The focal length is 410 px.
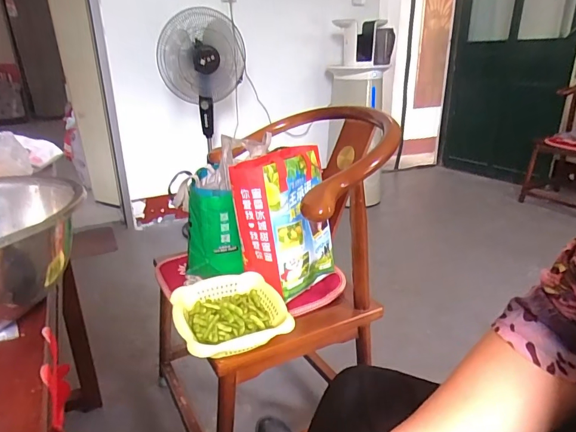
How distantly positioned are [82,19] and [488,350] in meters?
2.650

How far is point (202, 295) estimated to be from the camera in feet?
2.817

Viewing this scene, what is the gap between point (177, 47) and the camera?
1742 millimetres

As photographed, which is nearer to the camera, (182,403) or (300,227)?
(300,227)

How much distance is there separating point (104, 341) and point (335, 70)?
1.876 metres

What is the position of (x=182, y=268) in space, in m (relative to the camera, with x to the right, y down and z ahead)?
(-0.280, 0.138, 1.072)

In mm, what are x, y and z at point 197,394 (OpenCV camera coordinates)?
(-263, 521, 1182)

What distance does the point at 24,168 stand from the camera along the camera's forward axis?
2.123 ft

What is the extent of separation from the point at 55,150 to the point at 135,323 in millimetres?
812

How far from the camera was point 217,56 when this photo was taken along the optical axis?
75.94 inches

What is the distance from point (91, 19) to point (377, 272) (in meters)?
2.005

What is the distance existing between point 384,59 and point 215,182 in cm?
205.2

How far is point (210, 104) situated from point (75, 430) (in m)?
1.509

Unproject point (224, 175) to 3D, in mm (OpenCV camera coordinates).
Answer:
(-157, -101, 1005)

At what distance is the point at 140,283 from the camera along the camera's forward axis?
1.740 m

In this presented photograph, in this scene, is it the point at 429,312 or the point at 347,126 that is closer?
the point at 347,126

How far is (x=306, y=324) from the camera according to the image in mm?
867

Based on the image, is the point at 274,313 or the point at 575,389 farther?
the point at 274,313

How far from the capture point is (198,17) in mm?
1770

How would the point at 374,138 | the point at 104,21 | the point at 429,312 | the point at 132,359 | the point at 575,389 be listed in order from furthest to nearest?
the point at 104,21 > the point at 429,312 > the point at 132,359 > the point at 374,138 > the point at 575,389

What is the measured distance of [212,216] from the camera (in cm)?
92.1

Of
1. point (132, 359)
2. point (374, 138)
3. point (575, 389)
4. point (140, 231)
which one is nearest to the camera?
point (575, 389)

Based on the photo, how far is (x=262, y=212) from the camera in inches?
32.76
